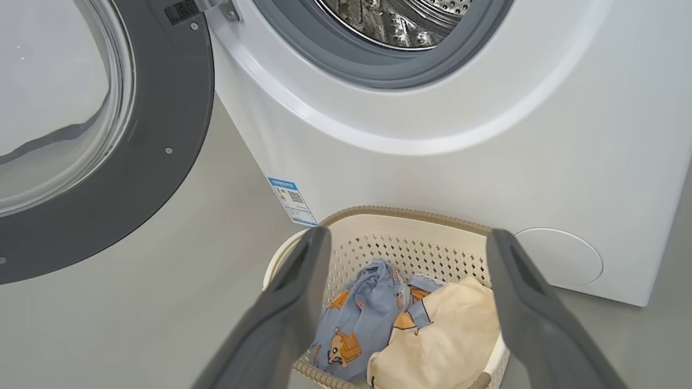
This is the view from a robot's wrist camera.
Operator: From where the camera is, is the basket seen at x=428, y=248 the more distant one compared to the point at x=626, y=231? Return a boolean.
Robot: true
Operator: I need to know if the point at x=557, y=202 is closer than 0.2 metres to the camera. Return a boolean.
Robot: false
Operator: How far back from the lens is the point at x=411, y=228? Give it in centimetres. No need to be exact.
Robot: 52 centimetres.
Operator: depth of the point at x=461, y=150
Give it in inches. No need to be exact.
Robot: It's about 16 inches away.
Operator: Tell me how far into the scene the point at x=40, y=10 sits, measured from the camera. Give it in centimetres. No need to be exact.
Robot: I'd say 39 centimetres.
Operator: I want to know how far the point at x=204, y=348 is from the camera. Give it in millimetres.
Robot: 611 millimetres from the camera.
